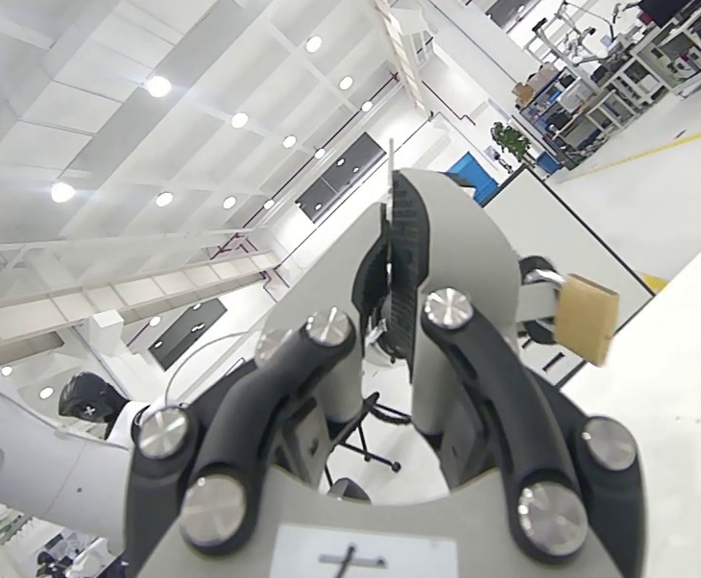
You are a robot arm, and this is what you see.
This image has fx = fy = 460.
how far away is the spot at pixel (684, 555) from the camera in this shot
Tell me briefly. The spot at pixel (684, 555) is at a depth of 1.0 feet.
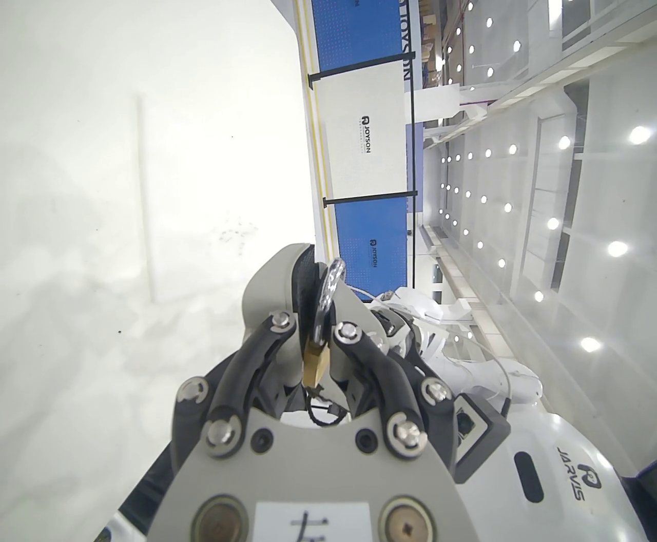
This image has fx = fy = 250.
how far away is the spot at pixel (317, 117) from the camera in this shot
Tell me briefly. The spot at pixel (317, 117) is at a depth of 9.4 feet.
